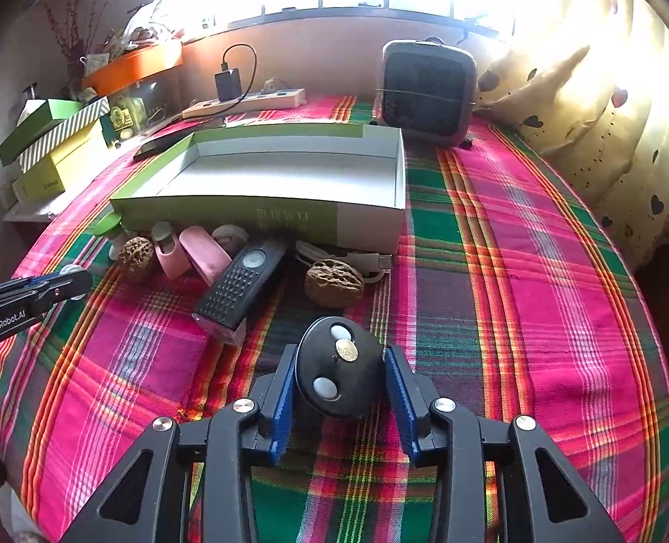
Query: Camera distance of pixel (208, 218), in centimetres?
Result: 17.9
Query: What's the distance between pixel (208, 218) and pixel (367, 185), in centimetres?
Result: 13.2
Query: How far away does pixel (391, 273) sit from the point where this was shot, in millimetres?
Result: 165
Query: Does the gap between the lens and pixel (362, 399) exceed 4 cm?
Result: Yes
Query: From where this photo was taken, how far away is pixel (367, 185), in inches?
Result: 9.1
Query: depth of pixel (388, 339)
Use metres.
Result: 0.135
